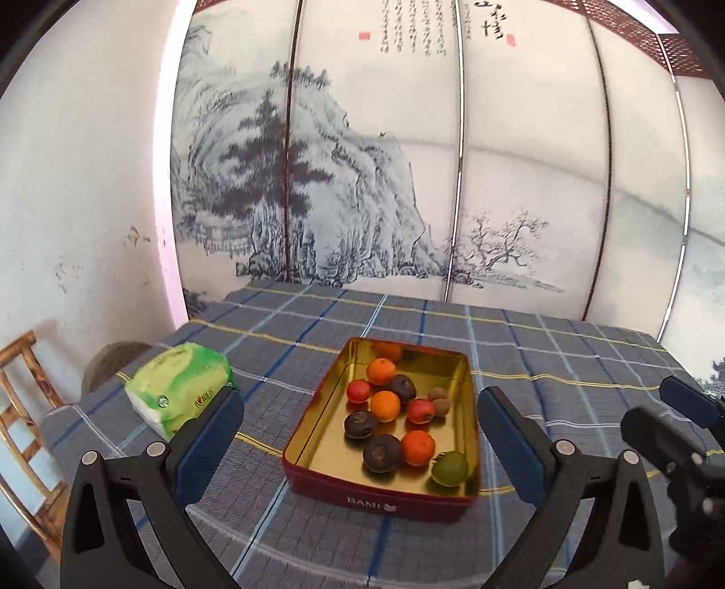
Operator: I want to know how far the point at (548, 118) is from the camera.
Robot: 52.5 centimeters
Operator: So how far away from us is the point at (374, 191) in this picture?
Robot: 72.6 centimeters
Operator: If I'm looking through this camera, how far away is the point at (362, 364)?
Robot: 42.1 centimeters
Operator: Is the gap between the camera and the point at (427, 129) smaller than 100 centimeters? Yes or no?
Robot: yes
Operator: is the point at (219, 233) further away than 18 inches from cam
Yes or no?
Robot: yes
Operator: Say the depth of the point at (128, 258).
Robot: 74.1 centimeters
